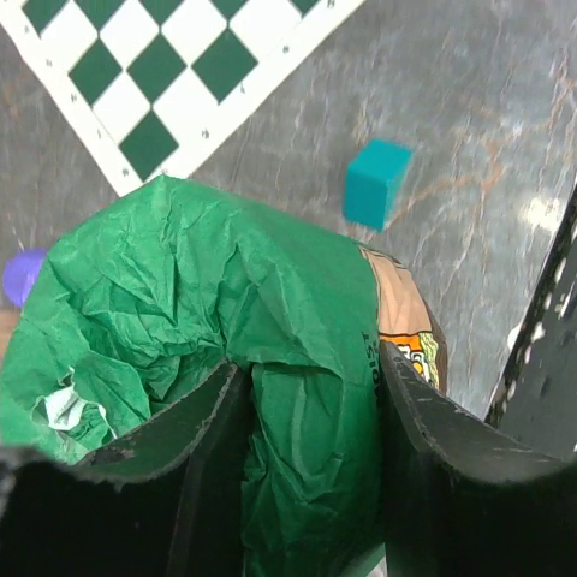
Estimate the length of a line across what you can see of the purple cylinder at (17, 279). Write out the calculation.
Physical size ≈ 3.4 cm
Opposite edges: (9, 298), (30, 250)
Size in pixels = √((30 - 9)² + (298 - 250)²) = 52 px
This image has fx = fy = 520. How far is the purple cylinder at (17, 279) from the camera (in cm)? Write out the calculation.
Distance from the camera = focal length · physical size / size in pixels = 520 · 3.4 / 52 = 34.0 cm
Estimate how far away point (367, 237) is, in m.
0.300
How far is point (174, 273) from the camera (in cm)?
13.3
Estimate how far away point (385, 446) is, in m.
0.119
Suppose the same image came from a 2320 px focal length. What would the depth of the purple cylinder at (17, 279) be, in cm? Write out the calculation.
Distance from the camera = focal length · physical size / size in pixels = 2320 · 3.4 / 52 = 151.7 cm
